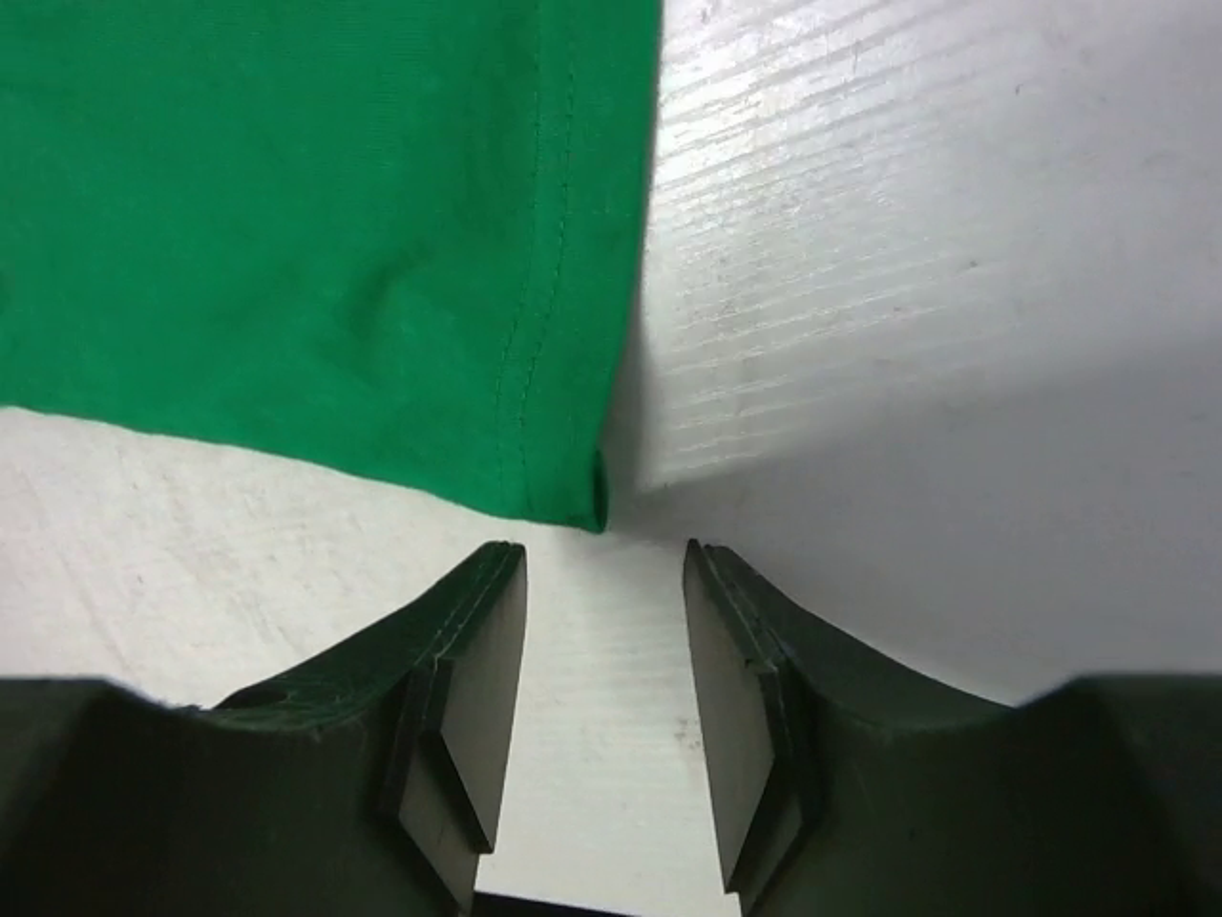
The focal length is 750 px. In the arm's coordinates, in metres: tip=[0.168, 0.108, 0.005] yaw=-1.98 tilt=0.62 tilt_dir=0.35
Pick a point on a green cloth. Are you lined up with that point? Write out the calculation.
Green cloth: pixel (319, 230)
Spot straight below the gripper: (612, 529)
Offset right in the picture ~ -0.065 m
Offset up in the picture ~ 0.057 m
Picture right, in the arm's axes = (cos(yaw), sin(yaw)) = (cos(-1.98), sin(-1.98)) = (-0.398, -0.917)
Picture up, in the arm's axes = (-sin(yaw), cos(yaw)) = (0.917, -0.398)
Move = offset right * picture right + offset up * picture up = -0.065 * (-0.398, -0.917) + 0.057 * (0.917, -0.398) = (0.078, 0.037) m
New position = tip + move = (0.168, 0.108) + (0.078, 0.037) = (0.246, 0.145) m
Distance to move = sqrt(0.078**2 + 0.037**2) = 0.086 m
Lined up (within 0.02 m)? 0.086 >= 0.02, so no
